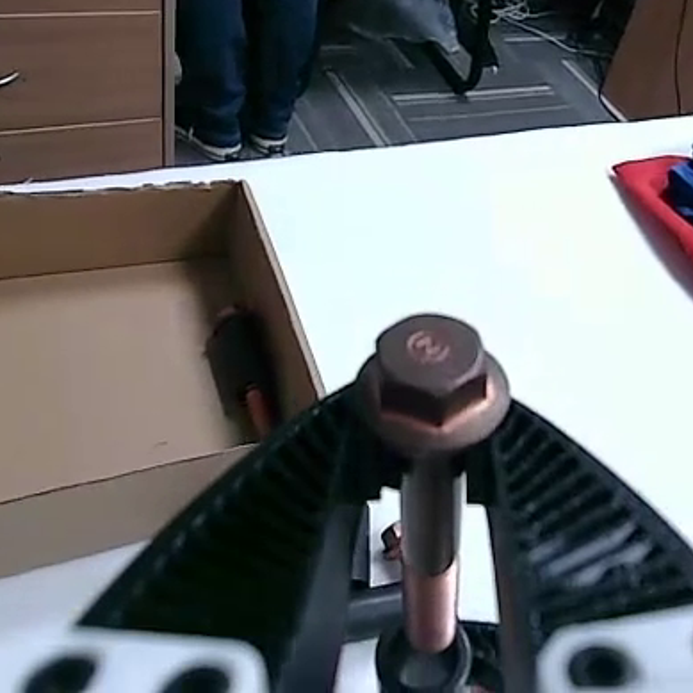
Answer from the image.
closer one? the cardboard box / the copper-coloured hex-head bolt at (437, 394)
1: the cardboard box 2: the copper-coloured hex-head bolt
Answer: 2
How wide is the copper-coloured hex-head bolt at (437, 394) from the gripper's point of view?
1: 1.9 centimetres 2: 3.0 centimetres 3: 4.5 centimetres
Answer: 1
